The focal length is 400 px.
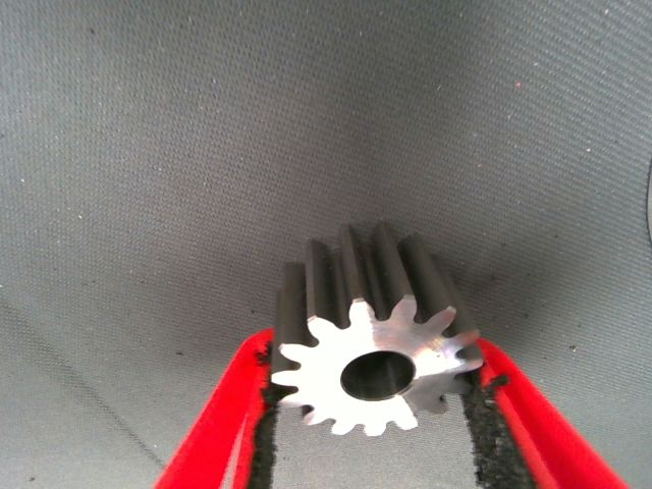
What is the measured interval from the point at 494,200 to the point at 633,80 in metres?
0.032

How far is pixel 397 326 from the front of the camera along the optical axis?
2.71 inches

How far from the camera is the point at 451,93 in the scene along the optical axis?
0.237 feet

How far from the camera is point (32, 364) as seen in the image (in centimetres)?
10.3

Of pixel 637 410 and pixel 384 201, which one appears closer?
pixel 384 201

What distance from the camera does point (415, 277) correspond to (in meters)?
0.078

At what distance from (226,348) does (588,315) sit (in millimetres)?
99

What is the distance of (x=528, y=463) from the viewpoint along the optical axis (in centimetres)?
6.2

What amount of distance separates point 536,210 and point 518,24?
0.039 m

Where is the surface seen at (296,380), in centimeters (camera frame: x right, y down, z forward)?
(-0.7, 2.5, 7.4)

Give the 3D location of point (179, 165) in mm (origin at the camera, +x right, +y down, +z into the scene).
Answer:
(-29, -16, 76)

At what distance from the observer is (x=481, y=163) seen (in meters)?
0.080

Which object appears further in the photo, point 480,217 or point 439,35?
point 480,217

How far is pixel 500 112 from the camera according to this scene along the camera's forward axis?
75 millimetres

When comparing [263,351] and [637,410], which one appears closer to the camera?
[263,351]

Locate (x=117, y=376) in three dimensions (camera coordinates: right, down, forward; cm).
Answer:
(-5.9, 3.5, 10.8)

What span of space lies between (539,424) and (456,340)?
0.018 meters

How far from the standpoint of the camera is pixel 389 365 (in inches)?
3.16

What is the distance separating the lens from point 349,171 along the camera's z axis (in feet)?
0.260

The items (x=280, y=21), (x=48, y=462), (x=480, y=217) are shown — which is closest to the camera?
(x=280, y=21)

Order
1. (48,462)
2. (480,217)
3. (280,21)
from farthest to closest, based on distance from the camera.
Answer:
(48,462) → (480,217) → (280,21)

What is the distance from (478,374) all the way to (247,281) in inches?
2.12

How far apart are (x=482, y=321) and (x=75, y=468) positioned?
140 millimetres
